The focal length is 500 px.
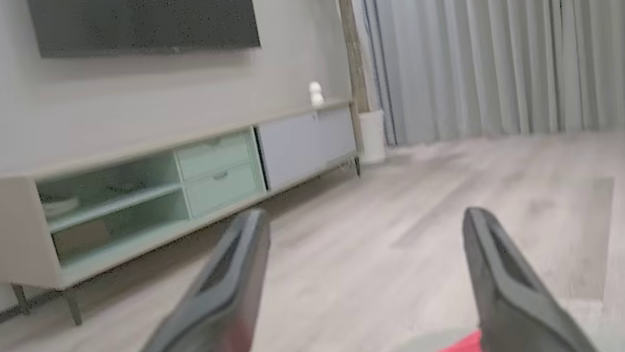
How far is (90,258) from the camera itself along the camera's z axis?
176.9 centimetres

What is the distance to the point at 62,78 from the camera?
2021 millimetres

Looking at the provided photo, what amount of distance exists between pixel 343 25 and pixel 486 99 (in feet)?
3.991

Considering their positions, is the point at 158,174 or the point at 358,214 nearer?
the point at 158,174

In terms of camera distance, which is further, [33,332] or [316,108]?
[316,108]

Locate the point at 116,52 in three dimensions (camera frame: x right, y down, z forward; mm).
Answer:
(-790, -503, 2103)

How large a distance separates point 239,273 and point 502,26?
3856mm

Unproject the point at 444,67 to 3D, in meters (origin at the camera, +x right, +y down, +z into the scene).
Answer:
(1.033, -0.848, 3.798)

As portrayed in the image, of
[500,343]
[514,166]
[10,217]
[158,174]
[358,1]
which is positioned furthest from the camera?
[358,1]

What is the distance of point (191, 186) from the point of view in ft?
6.717

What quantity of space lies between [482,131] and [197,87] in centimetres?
223.5

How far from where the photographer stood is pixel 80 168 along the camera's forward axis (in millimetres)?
1701

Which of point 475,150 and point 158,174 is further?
point 475,150

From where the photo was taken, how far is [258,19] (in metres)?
2.954

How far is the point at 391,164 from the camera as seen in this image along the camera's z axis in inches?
130.79

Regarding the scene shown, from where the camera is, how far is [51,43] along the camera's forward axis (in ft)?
6.195

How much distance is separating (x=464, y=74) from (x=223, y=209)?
2366 mm

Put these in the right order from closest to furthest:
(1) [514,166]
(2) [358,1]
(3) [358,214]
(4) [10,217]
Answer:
(4) [10,217] < (3) [358,214] < (1) [514,166] < (2) [358,1]

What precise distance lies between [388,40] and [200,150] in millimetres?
2386

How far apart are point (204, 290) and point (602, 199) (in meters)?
2.137

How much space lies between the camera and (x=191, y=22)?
2.429m

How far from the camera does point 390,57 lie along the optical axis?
13.136ft

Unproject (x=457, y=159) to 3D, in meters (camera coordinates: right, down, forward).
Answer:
(0.920, -0.105, 3.083)
